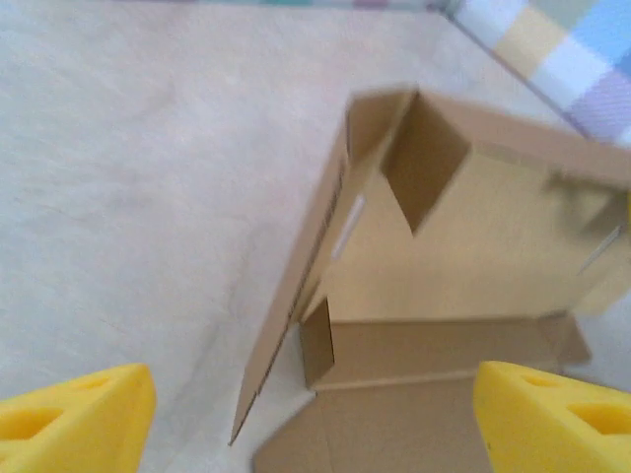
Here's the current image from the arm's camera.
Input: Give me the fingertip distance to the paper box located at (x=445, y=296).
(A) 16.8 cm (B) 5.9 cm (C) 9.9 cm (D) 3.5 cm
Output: A
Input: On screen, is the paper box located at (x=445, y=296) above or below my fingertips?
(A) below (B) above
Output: B
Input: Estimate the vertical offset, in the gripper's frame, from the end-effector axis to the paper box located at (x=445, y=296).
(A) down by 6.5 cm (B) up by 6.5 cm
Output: A
